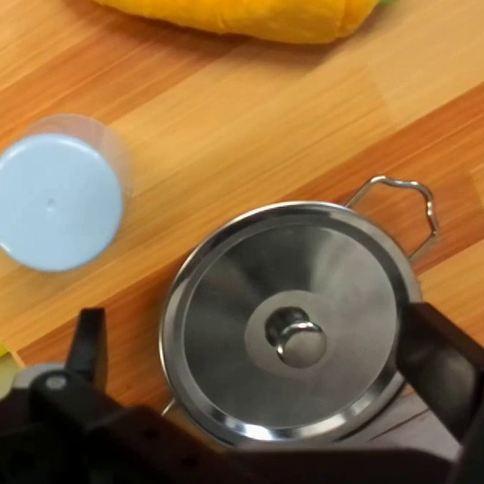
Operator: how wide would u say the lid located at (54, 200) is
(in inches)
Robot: 1.5 inches
